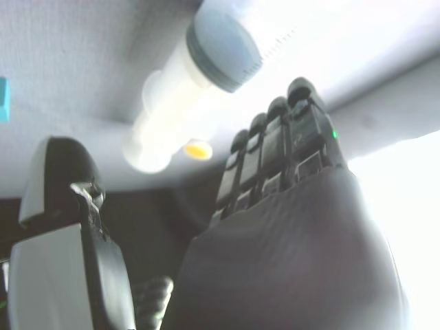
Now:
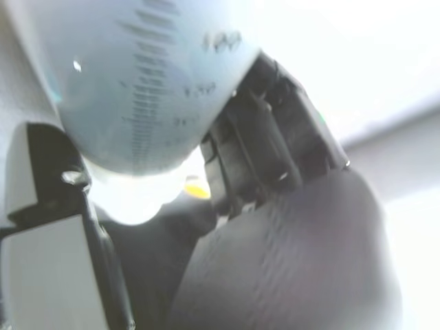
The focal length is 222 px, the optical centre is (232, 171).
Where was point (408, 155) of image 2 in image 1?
[383, 112]
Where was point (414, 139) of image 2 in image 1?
[388, 98]
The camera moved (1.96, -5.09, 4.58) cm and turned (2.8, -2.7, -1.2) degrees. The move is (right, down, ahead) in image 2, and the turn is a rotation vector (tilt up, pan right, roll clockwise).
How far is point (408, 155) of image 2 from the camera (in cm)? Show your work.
Match in image 1: (383, 112)
Lens distortion: small
Corrected for the turn = (383, 112) rotated by (-2.8, 2.7, 1.2) degrees = (398, 125)
Parallax in y = 125 - 155 = -30 px
Pixels from centre = 125 - 171 = -46 px
Depth = (focal length × move down - pixels from centre × move ahead) / parallax = (222 × (-5.09) - (-46) × 4.58) / (-30) = (-1129.98 - (-210.68)) / (-30) = -919.3 / (-30) = 30.6 cm
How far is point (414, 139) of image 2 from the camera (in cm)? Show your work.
Match in image 1: (388, 98)
Lens distortion: small
Corrected for the turn = (388, 98) rotated by (-2.8, 2.7, 1.2) degrees = (403, 111)
Parallax in y = 111 - 139 = -28 px
Pixels from centre = 111 - 171 = -60 px
Depth = (focal length × move down - pixels from centre × move ahead) / parallax = (222 × (-5.09) - (-60) × 4.58) / (-28) = (-1129.98 - (-274.8)) / (-28) = -855.18 / (-28) = 30.5 cm
